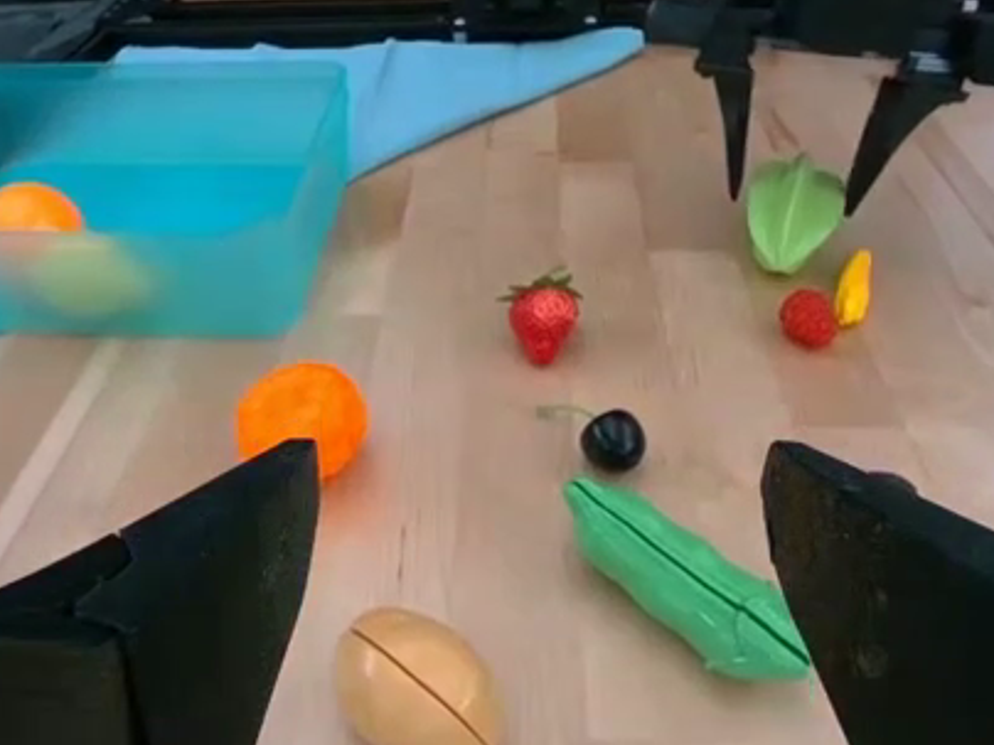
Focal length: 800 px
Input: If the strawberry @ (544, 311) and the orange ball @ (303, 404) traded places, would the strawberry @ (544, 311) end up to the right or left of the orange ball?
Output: left
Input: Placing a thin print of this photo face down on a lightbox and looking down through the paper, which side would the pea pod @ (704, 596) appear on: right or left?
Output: left
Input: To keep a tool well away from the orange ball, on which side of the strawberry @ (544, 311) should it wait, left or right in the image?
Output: right
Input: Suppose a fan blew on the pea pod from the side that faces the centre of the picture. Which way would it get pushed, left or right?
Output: right
